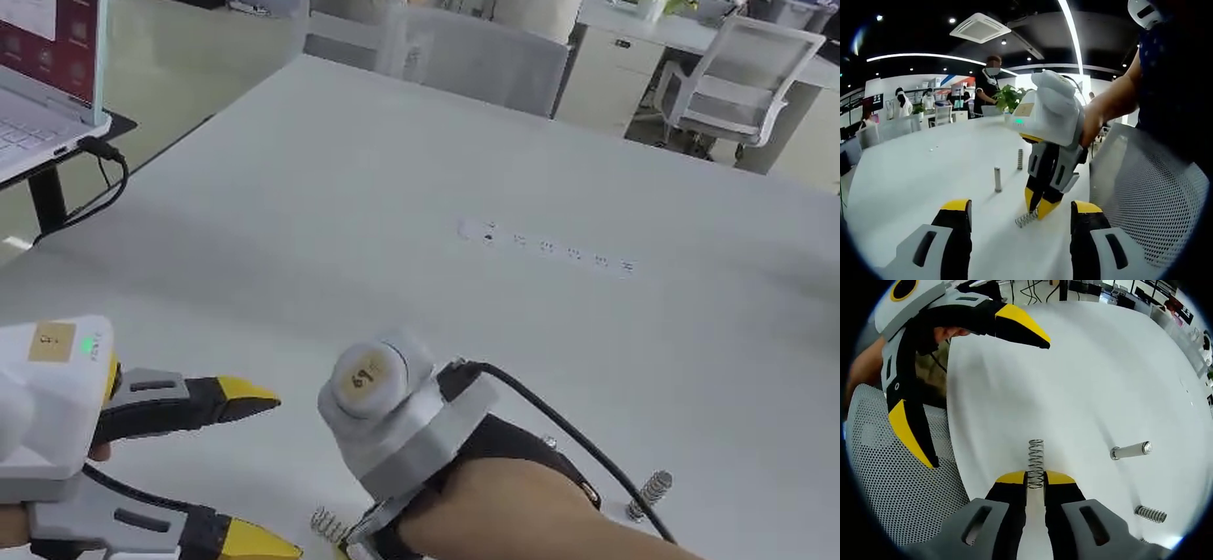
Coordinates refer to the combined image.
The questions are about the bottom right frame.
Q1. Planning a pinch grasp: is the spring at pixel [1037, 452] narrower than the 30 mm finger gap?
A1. yes

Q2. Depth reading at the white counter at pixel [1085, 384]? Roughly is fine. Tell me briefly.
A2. I'd say 155 mm.

